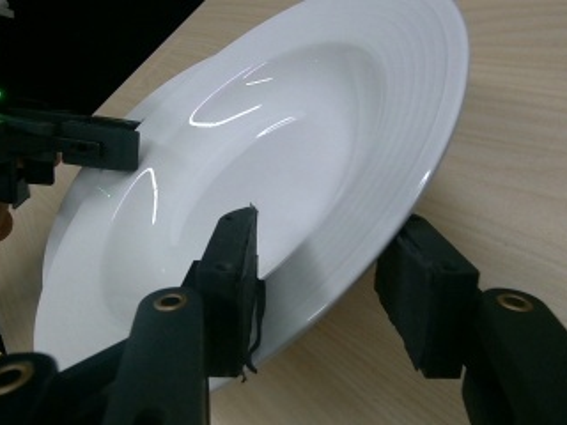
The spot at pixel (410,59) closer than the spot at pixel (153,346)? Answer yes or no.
No

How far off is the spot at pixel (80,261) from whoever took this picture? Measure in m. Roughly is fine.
0.20

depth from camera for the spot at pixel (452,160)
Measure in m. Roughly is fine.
0.19

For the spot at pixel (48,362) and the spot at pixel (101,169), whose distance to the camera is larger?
spot at pixel (101,169)

